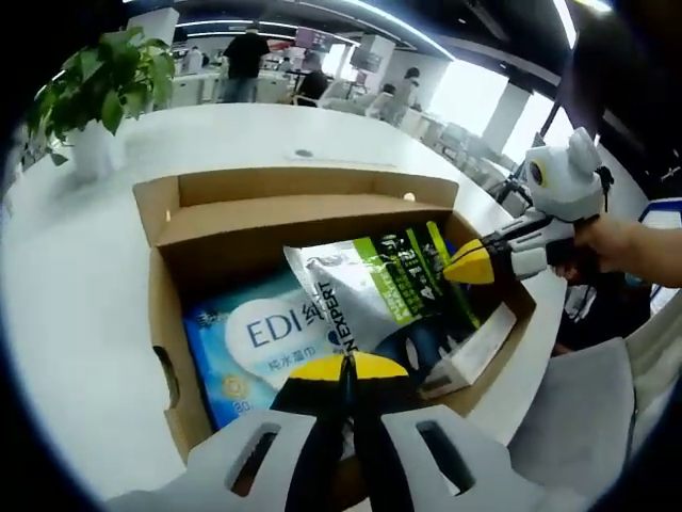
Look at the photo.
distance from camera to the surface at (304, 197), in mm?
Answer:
The depth is 271mm.
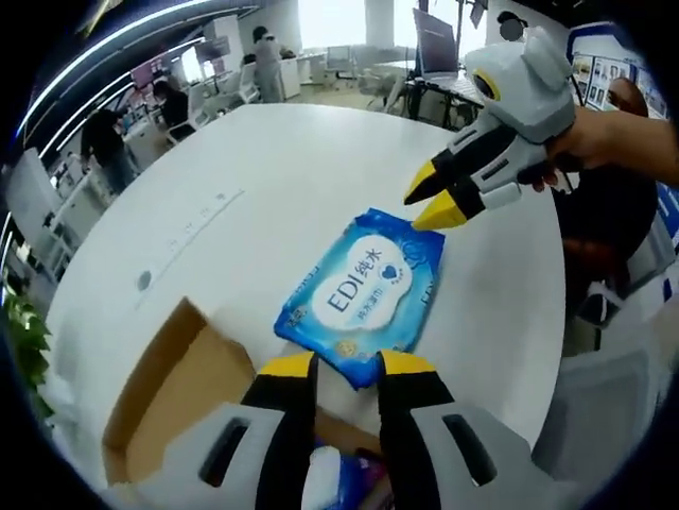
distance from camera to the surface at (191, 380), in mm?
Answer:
The depth is 169mm.
